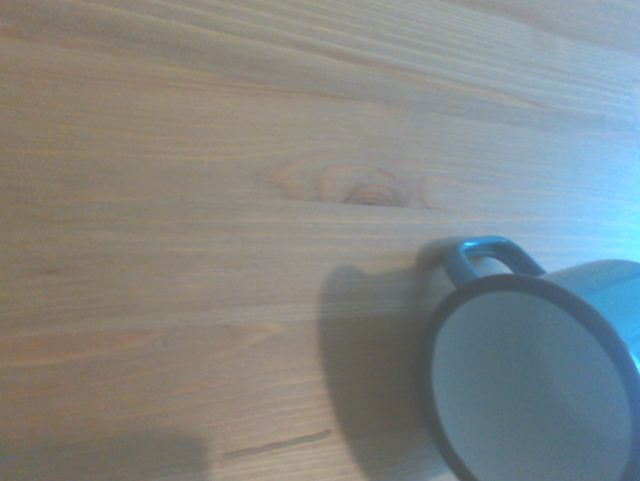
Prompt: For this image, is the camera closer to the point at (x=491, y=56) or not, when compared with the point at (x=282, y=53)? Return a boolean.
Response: false

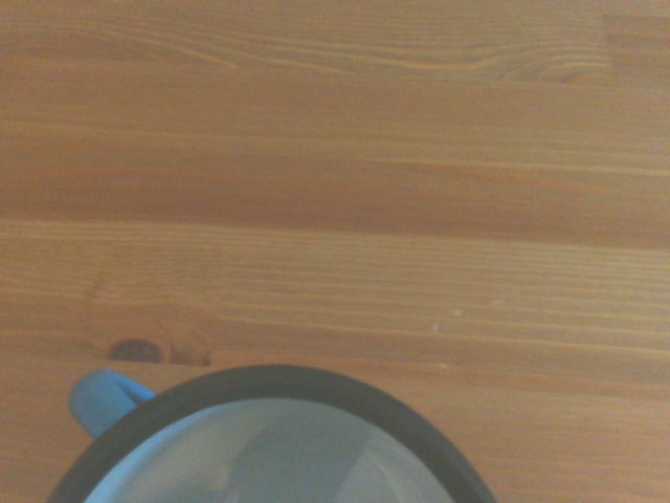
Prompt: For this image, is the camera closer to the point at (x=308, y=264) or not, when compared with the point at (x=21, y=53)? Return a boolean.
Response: true

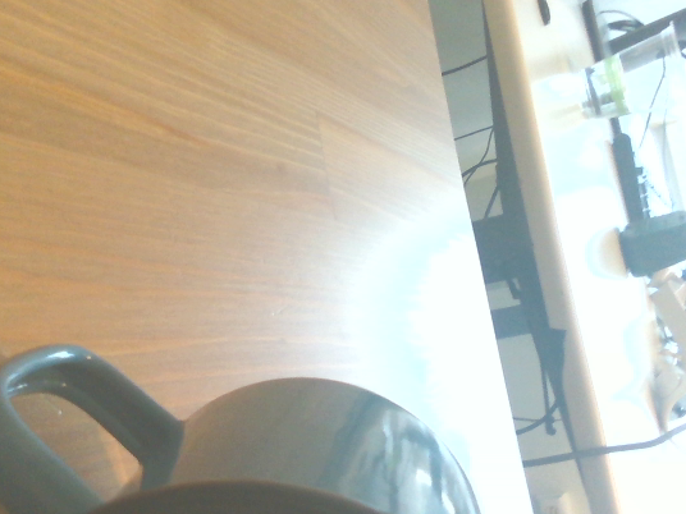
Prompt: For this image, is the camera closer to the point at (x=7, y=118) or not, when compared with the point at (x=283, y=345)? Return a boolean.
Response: true

